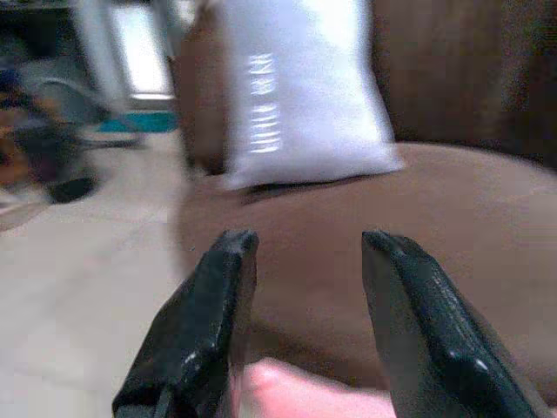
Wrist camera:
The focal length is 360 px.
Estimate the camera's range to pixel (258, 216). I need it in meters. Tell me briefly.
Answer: Looks like 0.488 m.
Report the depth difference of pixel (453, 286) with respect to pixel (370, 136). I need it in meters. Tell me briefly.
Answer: Estimated -0.464 m.
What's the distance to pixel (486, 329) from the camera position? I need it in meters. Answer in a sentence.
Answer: It's 0.061 m away.
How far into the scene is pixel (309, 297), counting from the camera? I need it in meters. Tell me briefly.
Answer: Depth: 0.386 m.
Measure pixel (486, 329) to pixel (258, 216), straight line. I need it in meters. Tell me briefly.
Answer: 0.433 m or so.
